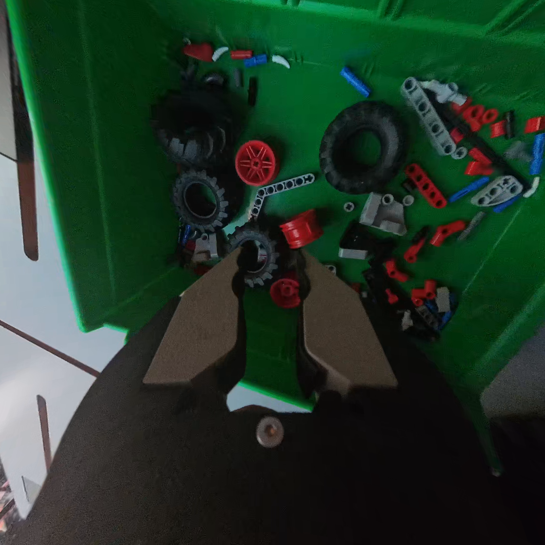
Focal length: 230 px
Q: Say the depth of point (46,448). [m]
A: approximately 0.536 meters
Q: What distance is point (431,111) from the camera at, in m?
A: approximately 0.144 meters
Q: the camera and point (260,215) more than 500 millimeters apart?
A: nope
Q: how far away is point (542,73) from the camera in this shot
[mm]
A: approximately 112 millimeters
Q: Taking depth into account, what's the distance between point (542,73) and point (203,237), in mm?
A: approximately 230 millimeters
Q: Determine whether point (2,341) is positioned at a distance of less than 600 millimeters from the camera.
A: yep
